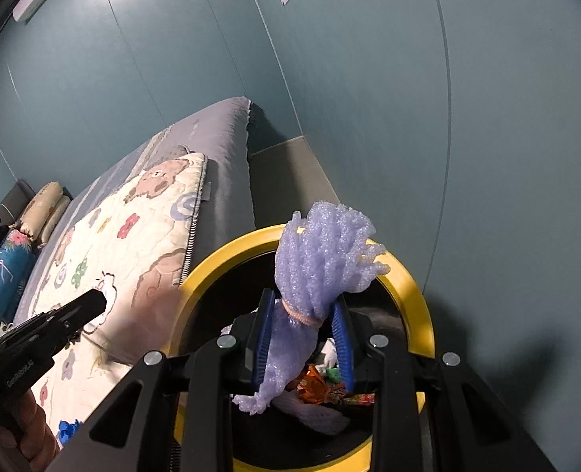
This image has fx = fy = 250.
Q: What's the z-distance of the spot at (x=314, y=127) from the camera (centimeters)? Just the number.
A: 104.2
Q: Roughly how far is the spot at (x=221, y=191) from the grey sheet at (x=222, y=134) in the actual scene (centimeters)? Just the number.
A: 40.3
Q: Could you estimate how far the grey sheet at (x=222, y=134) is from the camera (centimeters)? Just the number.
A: 85.2
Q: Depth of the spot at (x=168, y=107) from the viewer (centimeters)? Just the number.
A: 134.0
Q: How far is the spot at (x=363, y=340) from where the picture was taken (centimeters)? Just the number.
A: 8.0
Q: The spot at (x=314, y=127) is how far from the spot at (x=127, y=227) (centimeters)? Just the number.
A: 88.3
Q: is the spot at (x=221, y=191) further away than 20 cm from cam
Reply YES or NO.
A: YES
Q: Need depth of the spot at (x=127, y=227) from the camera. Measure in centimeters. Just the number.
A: 49.0
